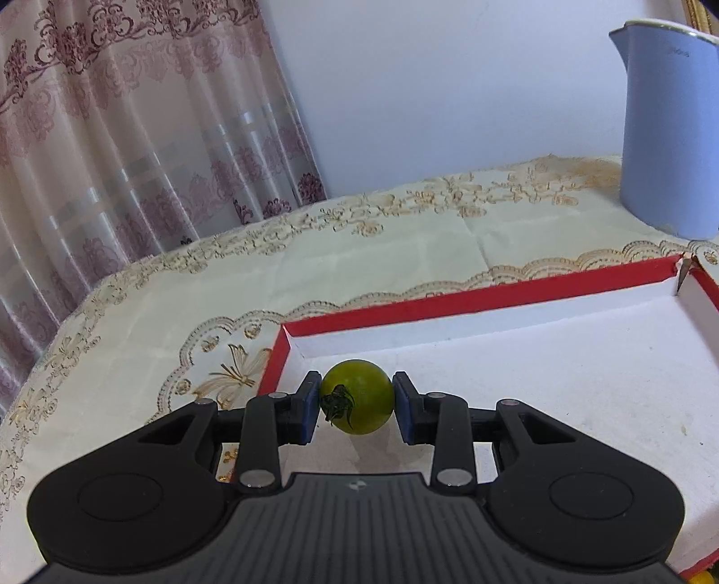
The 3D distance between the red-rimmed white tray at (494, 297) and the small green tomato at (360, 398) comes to 122 mm.
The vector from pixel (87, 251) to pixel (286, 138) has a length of 762 mm.
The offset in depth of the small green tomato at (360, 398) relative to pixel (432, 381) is -71 mm.
